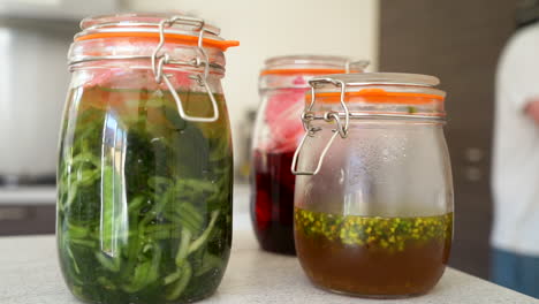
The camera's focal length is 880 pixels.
What depth would a depth sensor at the camera report for the metal clamp at (198, 62)?
=> Approximately 22.8 in.
How distant is pixel (168, 136) from the orange rubber gasket at (167, 37)?
=> My estimate is 2.5 in.
How far away does the orange rubber gasket at (167, 37) sit from the point where this was shot?
=> Depth: 22.4 in.
Find the distance between the large glass jar at (373, 185) and the camera.
=> I'd estimate 23.6 in.
I need the actual distance from the large glass jar at (373, 185) to the metal clamp at (198, 62), not the on-screen one.
=> Somewhere around 5.7 in.
